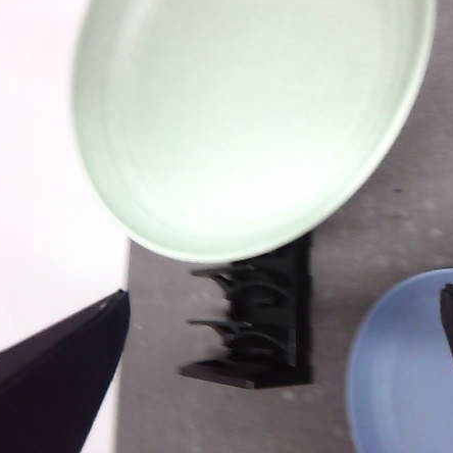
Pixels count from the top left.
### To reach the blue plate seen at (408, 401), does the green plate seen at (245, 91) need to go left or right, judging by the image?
right

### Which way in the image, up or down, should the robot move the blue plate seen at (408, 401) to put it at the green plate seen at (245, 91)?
up

